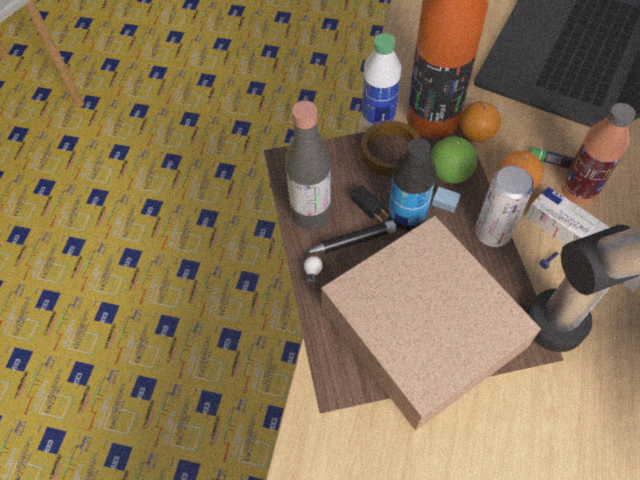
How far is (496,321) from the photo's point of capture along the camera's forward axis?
0.81 meters

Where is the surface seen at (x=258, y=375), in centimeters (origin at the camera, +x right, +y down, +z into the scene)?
(-16.1, 35.5, 169.7)

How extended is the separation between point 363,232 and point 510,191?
21.8 cm

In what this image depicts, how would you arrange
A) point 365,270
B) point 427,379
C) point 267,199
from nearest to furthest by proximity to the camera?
1. point 427,379
2. point 365,270
3. point 267,199

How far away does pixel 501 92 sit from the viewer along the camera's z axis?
108.4 centimetres

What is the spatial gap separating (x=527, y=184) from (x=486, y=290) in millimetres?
147

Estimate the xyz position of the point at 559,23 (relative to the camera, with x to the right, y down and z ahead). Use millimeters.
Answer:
(428, -387, 1159)

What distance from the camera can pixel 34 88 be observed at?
2225 millimetres

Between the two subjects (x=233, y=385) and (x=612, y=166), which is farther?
(x=233, y=385)

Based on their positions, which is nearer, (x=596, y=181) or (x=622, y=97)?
(x=596, y=181)

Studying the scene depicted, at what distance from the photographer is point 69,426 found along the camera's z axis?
1.64m

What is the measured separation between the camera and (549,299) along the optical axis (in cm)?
84.8

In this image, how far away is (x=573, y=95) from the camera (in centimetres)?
107.3

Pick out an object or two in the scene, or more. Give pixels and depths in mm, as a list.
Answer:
- bottle (308, 170): 844 mm
- can (504, 205): 851 mm

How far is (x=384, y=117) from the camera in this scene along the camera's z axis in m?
1.03

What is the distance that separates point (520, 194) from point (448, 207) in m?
0.15

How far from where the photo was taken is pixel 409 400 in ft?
2.52

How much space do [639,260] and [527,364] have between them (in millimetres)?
276
